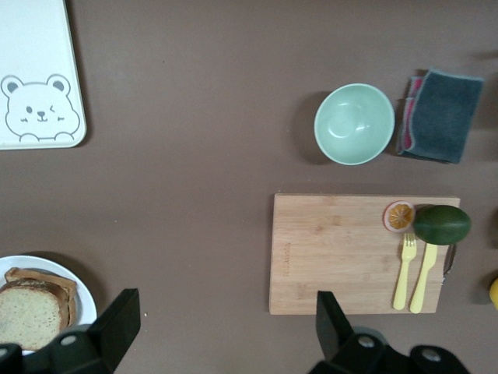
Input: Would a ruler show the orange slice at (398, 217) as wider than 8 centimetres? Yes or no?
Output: no
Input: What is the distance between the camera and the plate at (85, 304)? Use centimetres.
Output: 54.0
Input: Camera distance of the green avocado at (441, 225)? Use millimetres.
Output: 474
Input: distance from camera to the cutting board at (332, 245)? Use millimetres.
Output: 538
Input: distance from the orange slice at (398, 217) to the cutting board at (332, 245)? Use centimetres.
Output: 12.4
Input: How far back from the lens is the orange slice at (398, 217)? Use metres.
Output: 0.525
